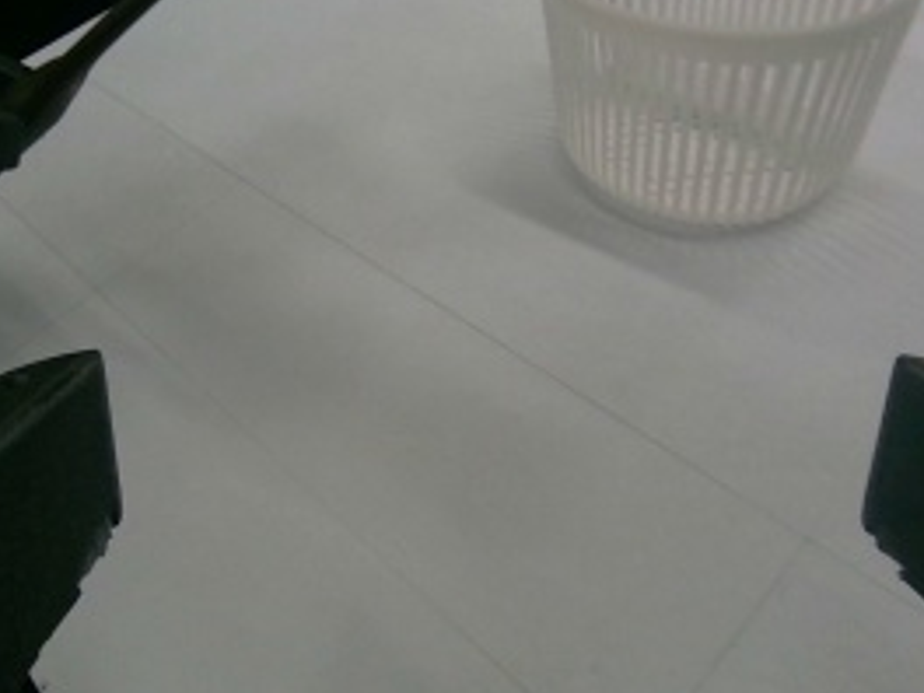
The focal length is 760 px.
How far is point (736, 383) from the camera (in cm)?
27.1
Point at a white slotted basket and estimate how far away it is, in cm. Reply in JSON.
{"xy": [663, 85], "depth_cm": 26.7}
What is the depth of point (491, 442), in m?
0.276
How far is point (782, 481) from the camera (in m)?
0.247
